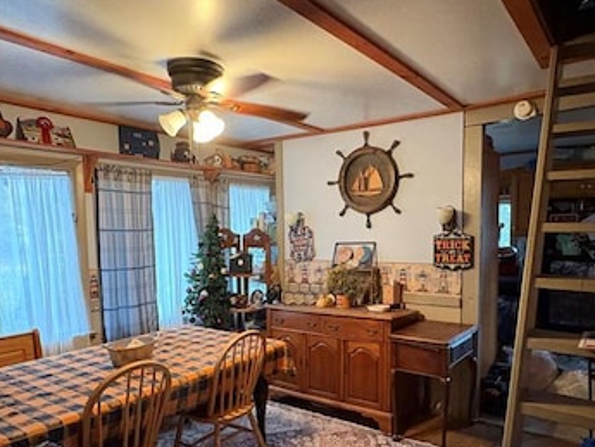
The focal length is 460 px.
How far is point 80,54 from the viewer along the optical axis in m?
2.37

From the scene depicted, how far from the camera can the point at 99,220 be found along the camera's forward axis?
364 centimetres

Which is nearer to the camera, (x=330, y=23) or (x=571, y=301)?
(x=330, y=23)

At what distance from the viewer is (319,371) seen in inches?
138

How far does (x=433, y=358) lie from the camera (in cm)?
290

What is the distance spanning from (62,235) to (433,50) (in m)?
2.85

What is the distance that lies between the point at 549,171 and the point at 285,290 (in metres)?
3.06

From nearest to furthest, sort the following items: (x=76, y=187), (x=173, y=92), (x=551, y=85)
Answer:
(x=551, y=85)
(x=173, y=92)
(x=76, y=187)

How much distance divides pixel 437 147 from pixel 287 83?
1349mm

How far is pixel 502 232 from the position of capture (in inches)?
222

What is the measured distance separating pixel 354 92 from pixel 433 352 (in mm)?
1772

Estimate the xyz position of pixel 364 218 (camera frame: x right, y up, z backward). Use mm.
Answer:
(595, 26, -3922)

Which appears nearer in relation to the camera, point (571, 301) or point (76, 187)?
point (76, 187)

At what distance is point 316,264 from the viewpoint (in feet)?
13.9

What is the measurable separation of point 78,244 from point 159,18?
216cm

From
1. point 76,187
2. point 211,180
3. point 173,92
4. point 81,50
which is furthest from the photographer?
point 211,180

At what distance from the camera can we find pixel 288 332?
3724 mm

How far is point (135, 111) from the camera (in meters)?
3.51

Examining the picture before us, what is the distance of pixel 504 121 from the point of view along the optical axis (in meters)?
3.24

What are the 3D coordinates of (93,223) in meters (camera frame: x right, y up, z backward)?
(-1.55, -0.02, -3.64)

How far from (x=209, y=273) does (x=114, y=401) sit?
206 cm

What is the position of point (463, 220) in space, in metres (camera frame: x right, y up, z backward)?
(1.26, 0.01, -3.38)
